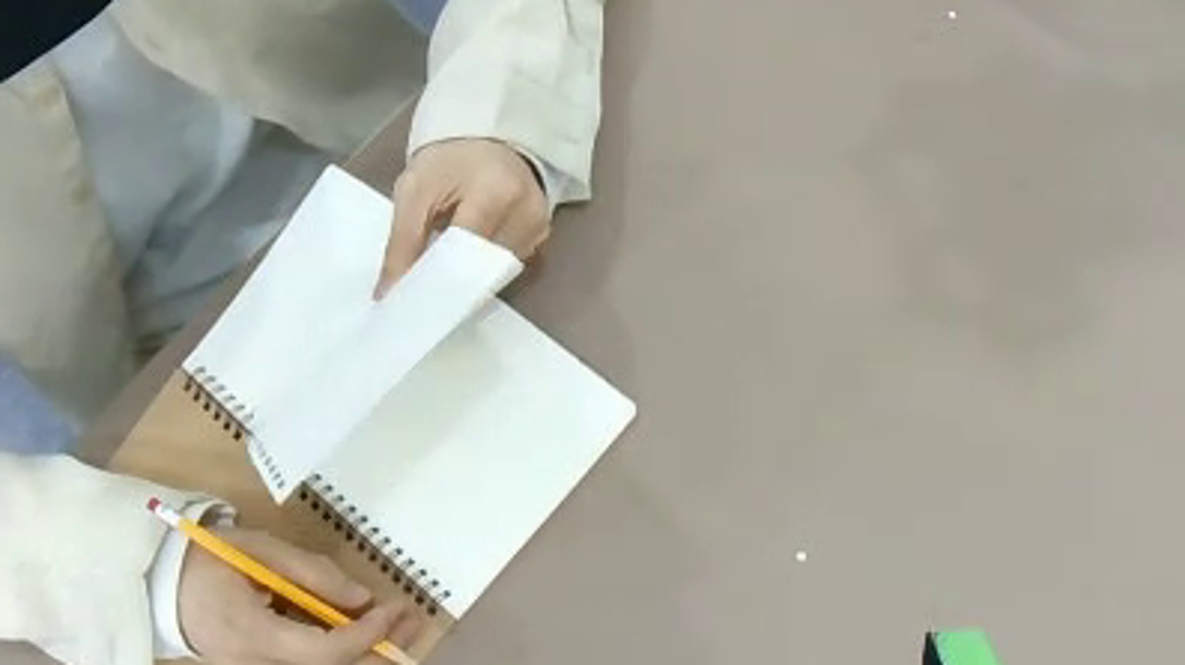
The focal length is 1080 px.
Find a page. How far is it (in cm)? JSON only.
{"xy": [374, 320], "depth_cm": 50.8}
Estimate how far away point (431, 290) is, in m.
0.494
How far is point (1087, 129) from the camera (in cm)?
56.2
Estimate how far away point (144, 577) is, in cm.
50.5
